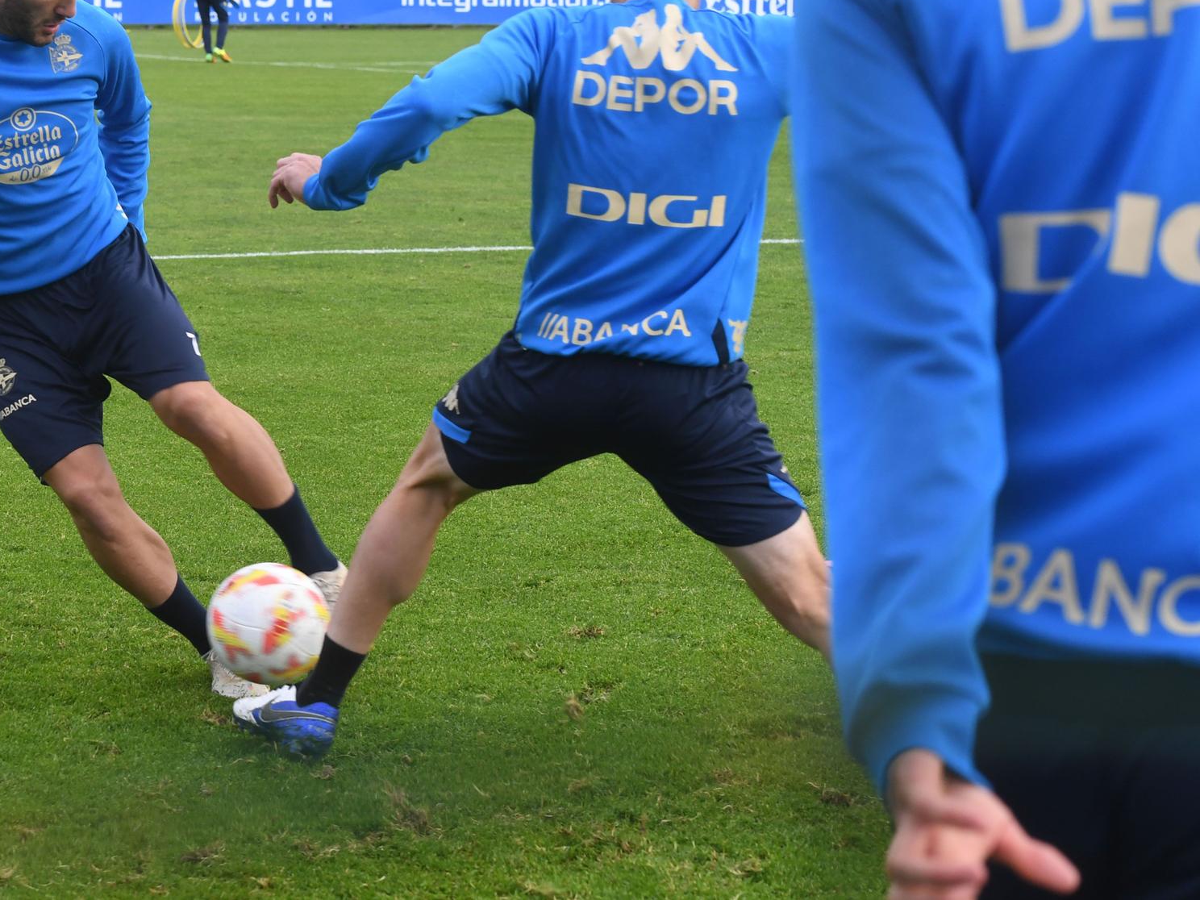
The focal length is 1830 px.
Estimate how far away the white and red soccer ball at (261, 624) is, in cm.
435.5
